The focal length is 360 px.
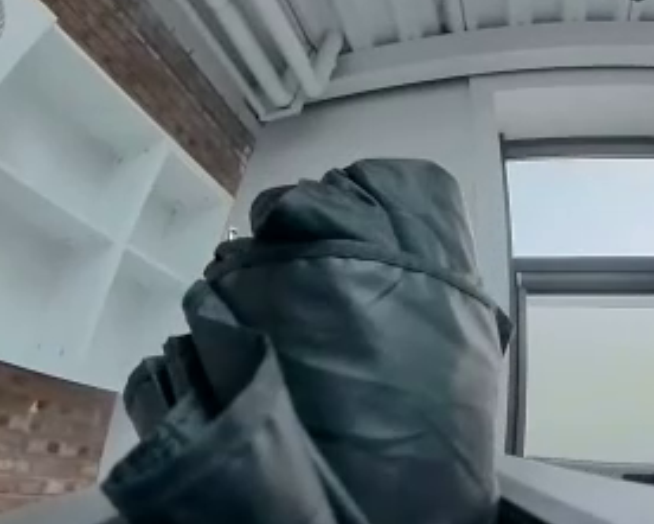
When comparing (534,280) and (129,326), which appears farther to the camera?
(534,280)

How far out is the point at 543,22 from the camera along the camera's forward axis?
4.012ft

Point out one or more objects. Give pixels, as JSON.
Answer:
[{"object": "umbrella", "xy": [363, 423]}]

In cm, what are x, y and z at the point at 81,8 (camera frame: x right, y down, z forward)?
(-77.2, -80.3, 86.7)

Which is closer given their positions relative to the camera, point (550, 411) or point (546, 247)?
point (550, 411)

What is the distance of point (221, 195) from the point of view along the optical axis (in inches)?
41.98

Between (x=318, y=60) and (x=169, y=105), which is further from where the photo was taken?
(x=318, y=60)

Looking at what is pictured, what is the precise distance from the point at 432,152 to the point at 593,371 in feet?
3.24

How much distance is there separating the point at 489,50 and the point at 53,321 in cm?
171.0

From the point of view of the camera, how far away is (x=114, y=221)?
0.78 m

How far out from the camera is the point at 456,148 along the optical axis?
126.1cm

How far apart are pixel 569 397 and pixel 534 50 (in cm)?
130.4

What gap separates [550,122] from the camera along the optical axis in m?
1.34

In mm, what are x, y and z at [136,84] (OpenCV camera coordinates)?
(-663, -621, 1093)

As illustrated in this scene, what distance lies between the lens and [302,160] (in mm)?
1547

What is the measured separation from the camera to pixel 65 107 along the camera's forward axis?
0.76 meters

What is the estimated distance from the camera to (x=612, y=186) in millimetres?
1261

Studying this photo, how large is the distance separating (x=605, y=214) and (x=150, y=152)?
163.1cm
